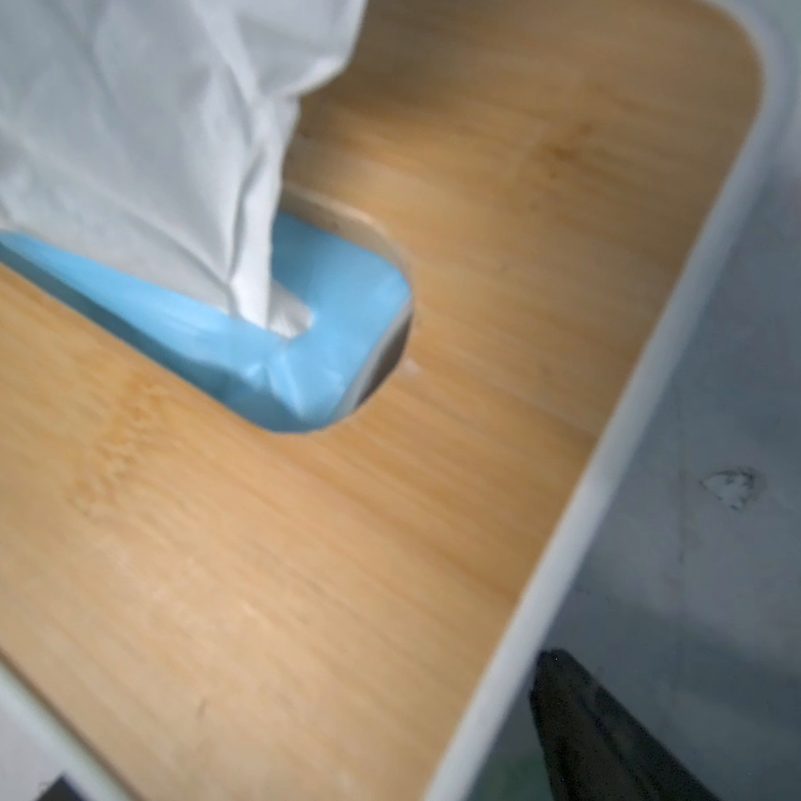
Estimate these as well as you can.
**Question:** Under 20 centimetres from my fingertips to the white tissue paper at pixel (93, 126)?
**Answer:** Yes

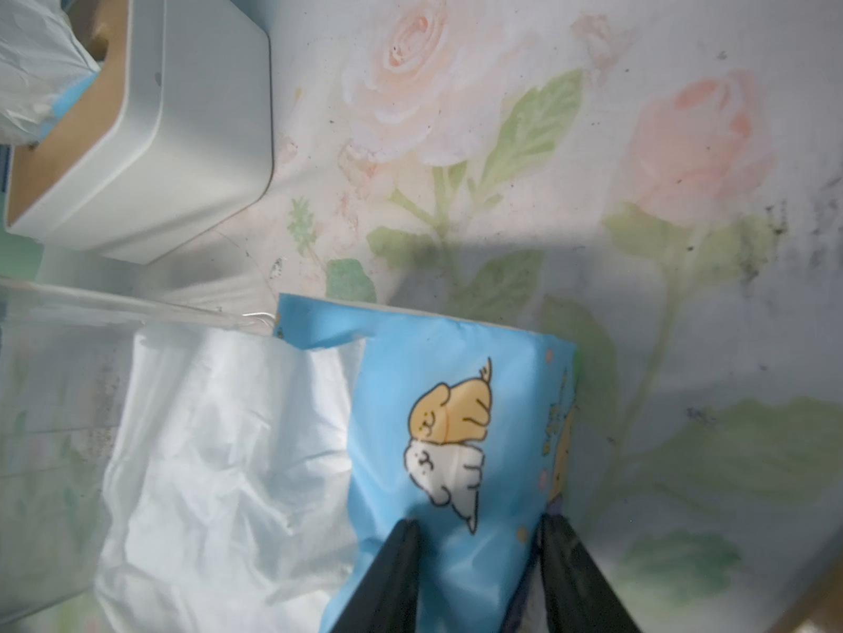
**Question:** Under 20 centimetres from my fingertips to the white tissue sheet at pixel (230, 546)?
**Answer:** Yes

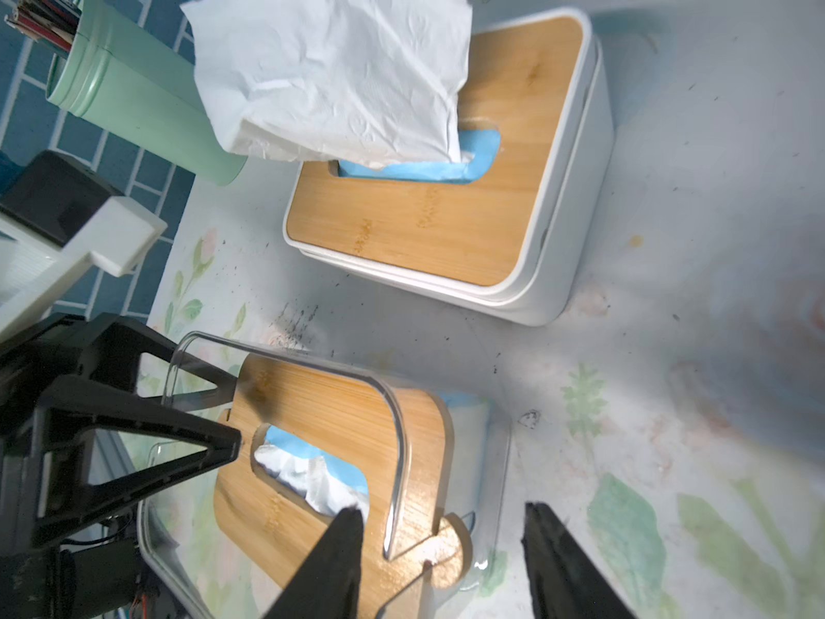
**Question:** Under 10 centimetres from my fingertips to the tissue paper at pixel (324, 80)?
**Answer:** No

